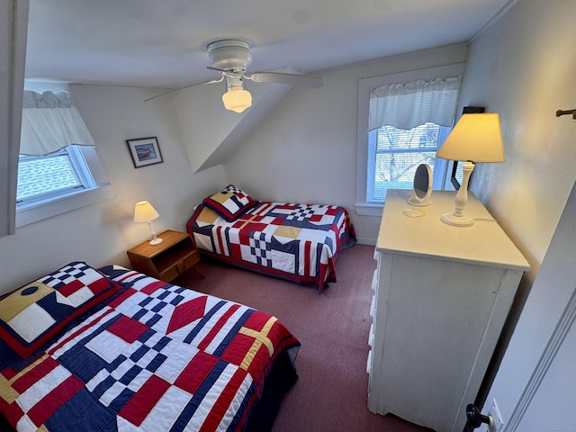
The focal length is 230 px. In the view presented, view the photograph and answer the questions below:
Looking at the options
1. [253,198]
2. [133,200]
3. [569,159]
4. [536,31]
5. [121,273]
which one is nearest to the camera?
[569,159]

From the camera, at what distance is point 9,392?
112 centimetres

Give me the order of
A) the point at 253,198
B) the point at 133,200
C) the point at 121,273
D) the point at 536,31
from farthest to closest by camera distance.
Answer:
1. the point at 253,198
2. the point at 133,200
3. the point at 121,273
4. the point at 536,31

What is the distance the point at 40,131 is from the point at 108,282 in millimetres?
1183

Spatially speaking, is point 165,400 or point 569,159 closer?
point 569,159

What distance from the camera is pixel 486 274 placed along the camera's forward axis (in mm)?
867

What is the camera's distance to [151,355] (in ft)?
4.02

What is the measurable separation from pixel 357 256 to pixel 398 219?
1.75m

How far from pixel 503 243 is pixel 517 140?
52 cm

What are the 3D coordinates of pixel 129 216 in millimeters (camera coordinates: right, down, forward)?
(-1600, 5, 2314)

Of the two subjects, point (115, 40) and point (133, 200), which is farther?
point (133, 200)

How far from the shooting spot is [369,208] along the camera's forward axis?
2844 mm

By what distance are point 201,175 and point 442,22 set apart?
280 centimetres

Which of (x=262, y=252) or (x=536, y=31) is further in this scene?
(x=262, y=252)

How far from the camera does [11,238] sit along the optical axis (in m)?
1.60

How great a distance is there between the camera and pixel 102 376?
3.76 ft

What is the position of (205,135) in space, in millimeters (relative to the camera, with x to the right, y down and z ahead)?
(-968, -947, 2701)

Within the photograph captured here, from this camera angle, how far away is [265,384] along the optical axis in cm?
124

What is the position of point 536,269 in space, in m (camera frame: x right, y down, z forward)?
(0.92, 0.20, 0.85)

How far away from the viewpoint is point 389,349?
45.7 inches

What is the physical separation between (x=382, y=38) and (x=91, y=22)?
1610 mm

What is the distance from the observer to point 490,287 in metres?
0.88

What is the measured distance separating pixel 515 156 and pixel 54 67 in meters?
2.55
